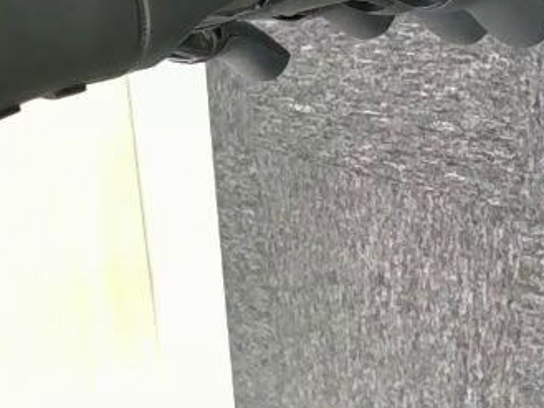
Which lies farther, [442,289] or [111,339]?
[111,339]

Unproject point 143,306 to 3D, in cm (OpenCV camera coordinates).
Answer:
(-22.8, 18.7, 133.9)

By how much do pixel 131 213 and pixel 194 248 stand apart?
0.15m

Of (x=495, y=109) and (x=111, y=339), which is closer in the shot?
(x=495, y=109)

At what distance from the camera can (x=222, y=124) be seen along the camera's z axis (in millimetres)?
1257

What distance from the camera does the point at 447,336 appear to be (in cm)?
93.2

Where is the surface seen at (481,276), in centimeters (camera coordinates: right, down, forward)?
(26.2, 9.0, 85.8)

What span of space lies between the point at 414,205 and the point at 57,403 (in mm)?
730

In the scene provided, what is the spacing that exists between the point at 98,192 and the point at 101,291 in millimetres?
174

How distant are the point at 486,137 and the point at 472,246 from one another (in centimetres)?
14.2

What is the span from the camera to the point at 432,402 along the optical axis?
0.98 m

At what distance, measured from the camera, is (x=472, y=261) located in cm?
86.5

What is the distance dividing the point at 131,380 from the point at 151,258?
0.23 metres

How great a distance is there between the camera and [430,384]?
3.214 ft

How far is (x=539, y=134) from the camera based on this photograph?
742mm

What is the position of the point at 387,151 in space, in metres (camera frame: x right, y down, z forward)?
(0.156, -0.070, 0.939)

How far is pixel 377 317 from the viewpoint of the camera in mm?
1039

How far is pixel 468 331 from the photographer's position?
0.90 m

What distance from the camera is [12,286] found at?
1190 millimetres

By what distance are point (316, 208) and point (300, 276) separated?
0.14m
